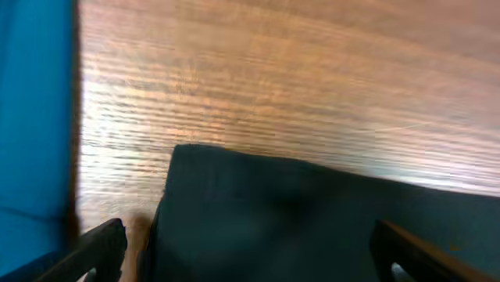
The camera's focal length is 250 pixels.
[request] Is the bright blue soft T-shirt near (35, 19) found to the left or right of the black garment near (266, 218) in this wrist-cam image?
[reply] left
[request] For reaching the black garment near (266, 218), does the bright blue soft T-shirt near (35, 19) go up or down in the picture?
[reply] down
